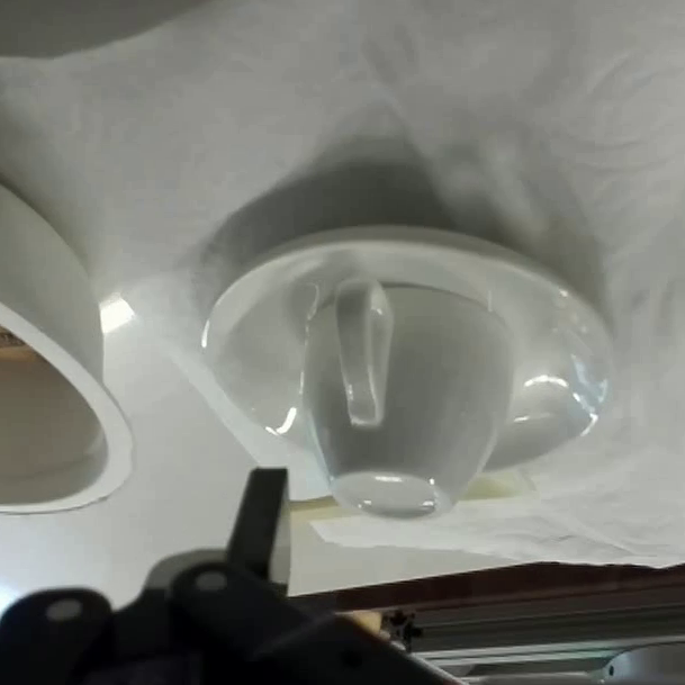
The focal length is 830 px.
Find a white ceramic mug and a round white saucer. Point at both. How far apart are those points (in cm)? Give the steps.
White ceramic mug: at (411, 346), depth ≈ 21.5 cm
Round white saucer: at (255, 330), depth ≈ 23.4 cm
Difference across the image ≈ 4.3 cm
Depth difference = 23.4 − 21.5 = 1.9 cm
Total distance = √(difference across the image² + depth difference²) = √(4.3² + 1.9²) = 4.7 cm
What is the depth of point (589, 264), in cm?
21.4
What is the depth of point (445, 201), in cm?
20.2
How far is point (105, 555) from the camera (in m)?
0.441
